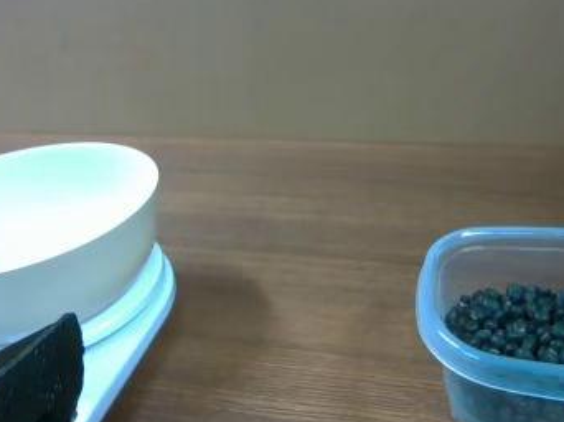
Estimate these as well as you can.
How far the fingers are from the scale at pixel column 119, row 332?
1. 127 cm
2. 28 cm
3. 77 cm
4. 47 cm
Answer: 2
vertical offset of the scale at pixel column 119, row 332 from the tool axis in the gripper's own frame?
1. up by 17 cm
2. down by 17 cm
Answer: 2
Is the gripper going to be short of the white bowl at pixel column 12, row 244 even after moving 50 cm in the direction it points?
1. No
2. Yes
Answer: 1
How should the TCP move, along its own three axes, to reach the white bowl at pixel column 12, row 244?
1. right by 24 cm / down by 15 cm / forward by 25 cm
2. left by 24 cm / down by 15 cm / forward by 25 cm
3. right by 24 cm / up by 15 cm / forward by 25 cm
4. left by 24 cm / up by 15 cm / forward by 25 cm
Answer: 2
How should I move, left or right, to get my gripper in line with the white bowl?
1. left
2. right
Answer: 1
